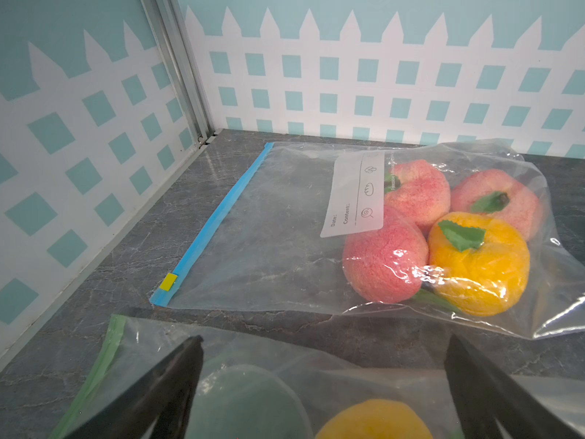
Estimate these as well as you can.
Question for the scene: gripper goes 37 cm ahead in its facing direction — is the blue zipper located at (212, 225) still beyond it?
no
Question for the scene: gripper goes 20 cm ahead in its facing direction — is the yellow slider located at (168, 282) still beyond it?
no
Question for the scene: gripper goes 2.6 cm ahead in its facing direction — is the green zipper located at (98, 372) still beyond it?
yes
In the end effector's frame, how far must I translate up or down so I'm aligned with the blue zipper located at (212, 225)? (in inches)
down 1.7 in
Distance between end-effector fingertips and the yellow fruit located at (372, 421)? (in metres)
0.057 m
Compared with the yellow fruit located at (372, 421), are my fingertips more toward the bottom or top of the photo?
top
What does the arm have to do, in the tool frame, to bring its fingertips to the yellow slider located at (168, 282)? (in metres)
left 0.137 m, down 0.062 m, forward 0.106 m
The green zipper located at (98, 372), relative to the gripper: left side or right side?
left
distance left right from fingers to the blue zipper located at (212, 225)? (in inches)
left 4.7 in
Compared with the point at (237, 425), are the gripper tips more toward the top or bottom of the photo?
top
